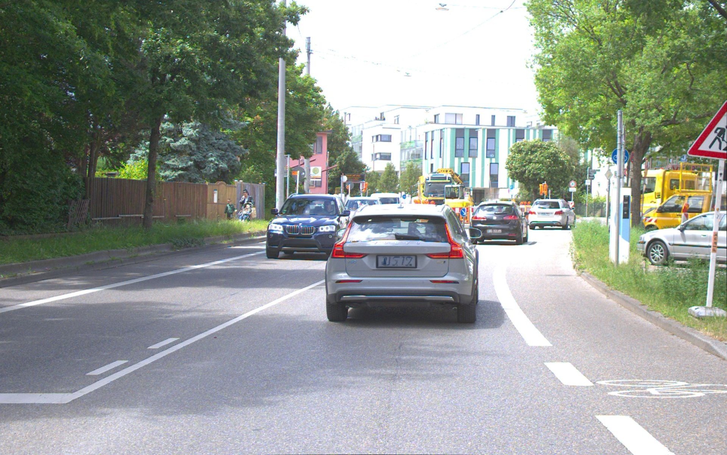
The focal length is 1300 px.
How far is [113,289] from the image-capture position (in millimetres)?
21414

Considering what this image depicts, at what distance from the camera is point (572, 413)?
9487 mm

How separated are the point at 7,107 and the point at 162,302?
518 inches

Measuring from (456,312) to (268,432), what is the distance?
7.41 m

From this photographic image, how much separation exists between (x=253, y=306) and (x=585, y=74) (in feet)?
79.9

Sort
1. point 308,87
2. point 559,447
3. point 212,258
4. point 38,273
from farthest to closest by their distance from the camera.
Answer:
point 308,87 > point 212,258 > point 38,273 > point 559,447

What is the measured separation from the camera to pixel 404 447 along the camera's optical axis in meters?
8.18

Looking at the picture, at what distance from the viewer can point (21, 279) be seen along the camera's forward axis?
21.9m

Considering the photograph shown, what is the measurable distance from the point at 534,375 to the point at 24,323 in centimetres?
696

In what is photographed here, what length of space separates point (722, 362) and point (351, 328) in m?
4.75

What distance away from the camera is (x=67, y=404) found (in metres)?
9.68

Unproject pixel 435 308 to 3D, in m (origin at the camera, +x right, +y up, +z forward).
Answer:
(0.87, -1.00, 15.25)

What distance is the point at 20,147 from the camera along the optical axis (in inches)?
1346

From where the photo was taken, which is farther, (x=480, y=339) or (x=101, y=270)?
(x=101, y=270)

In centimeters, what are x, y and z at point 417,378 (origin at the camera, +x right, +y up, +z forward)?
(49, -134, 1127)

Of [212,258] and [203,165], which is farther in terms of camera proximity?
[203,165]

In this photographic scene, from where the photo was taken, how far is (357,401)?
32.7 feet

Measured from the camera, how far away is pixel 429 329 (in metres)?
15.6

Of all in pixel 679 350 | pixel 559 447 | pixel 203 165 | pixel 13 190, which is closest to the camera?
pixel 559 447

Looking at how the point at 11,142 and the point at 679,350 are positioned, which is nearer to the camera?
the point at 679,350

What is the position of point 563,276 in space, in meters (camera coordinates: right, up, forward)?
(4.03, -1.07, 25.85)

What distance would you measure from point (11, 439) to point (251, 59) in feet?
92.6

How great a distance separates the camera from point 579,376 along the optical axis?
1149 centimetres
